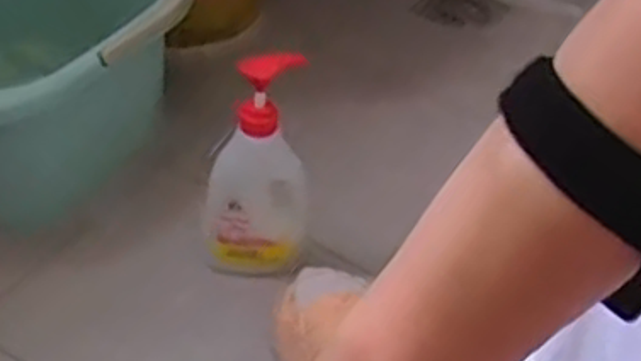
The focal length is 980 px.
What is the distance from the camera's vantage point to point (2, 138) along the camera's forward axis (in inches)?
39.93

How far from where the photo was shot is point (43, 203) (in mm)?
1030

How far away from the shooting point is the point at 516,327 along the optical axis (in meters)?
0.306

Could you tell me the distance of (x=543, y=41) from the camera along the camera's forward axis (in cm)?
132.5

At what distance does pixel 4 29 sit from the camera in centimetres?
110.9

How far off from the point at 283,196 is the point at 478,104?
1.282 ft

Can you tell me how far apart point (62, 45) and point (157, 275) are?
12.95 inches

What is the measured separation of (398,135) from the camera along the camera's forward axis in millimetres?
1210

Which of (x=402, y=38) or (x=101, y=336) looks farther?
(x=402, y=38)

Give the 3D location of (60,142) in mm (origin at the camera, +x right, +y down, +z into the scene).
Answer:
(-282, -42, 1050)

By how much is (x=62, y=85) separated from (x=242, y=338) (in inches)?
11.91

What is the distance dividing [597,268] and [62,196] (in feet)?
2.746

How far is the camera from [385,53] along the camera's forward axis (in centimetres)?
127.4

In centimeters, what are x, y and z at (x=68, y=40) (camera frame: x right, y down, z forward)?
(-29.1, -16.2, 112.9)

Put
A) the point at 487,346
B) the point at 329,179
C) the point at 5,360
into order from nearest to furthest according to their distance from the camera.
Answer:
the point at 487,346 < the point at 5,360 < the point at 329,179

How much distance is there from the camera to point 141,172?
1.103 meters

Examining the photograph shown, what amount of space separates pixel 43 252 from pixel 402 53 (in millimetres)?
543

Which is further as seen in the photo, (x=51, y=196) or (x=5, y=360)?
(x=51, y=196)

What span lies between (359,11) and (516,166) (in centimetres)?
104.4

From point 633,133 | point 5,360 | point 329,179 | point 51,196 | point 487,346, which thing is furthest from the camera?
point 329,179

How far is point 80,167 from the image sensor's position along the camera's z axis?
3.479 ft

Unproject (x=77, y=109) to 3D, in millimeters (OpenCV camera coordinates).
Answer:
(-266, -77, 1063)

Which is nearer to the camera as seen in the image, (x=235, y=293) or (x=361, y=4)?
(x=235, y=293)
